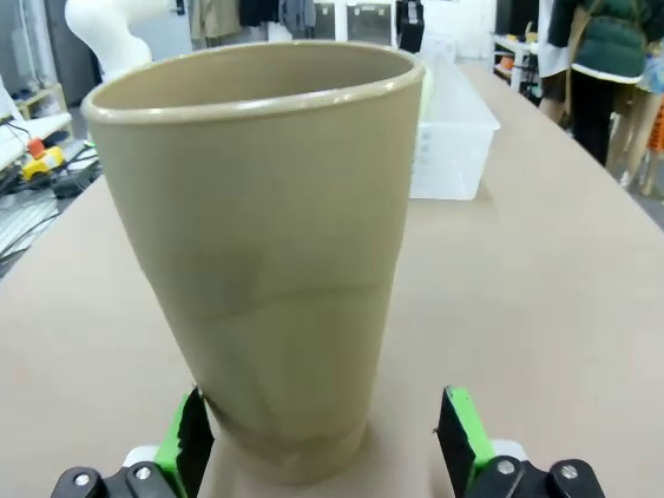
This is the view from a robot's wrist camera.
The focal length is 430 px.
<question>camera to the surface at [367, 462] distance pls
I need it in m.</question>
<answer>~0.174 metres</answer>
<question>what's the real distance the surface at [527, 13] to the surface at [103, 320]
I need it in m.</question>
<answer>~4.289 metres</answer>
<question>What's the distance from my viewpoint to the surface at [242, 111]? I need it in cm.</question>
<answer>~6.2 centimetres</answer>
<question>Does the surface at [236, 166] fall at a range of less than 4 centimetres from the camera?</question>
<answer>no</answer>
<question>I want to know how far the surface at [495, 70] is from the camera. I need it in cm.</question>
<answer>~282.1 centimetres</answer>
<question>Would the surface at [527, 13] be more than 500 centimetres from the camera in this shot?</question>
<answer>no</answer>
